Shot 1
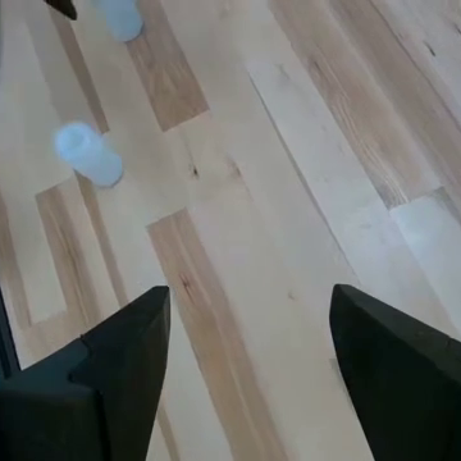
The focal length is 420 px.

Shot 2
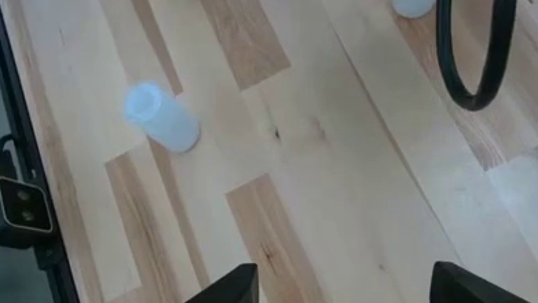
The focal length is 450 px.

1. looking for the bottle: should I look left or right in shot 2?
left
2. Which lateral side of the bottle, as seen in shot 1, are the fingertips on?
right
